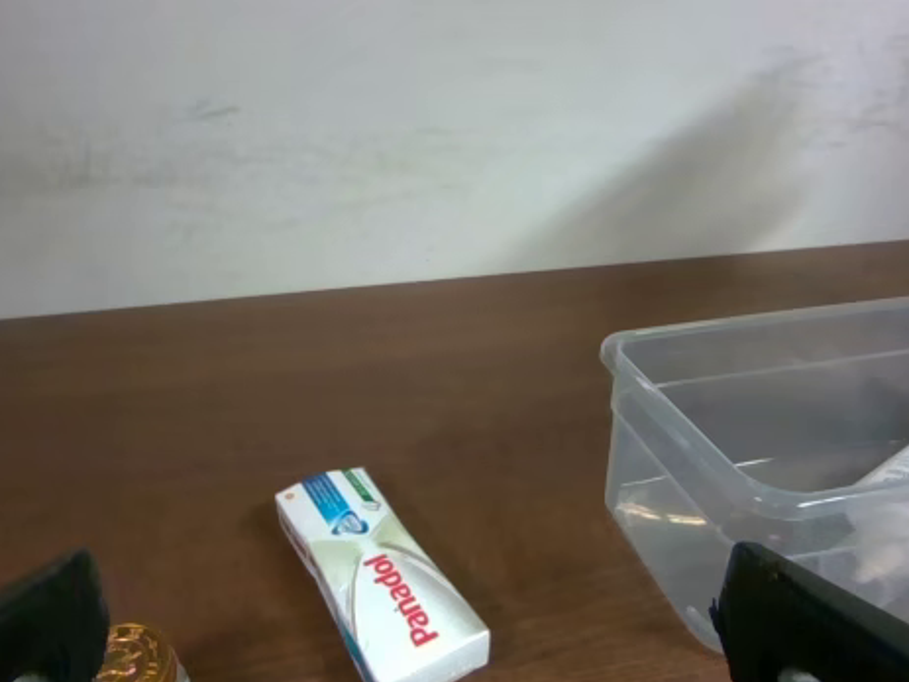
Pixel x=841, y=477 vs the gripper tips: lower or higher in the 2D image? Higher.
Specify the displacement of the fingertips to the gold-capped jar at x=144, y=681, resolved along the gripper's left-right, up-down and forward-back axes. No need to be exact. Left by 90 mm, down by 117 mm, forward by 70 mm.
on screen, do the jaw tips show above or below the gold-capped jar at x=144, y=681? Above.
